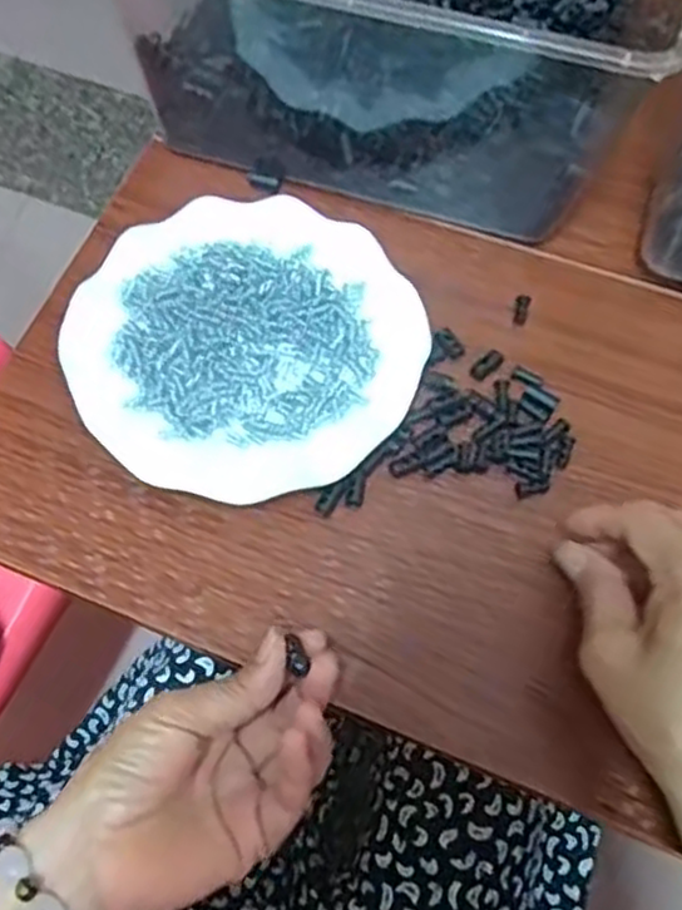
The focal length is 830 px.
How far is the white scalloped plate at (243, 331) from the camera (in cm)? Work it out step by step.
Edges: (57, 344), (432, 344)
Physical span ~ 20.4 cm
Span in pixels = 432 - 57 = 375 px
Distance from the camera = focal length * physical span / span in pixels = 830 * 20.4 / 375 = 45.2 cm
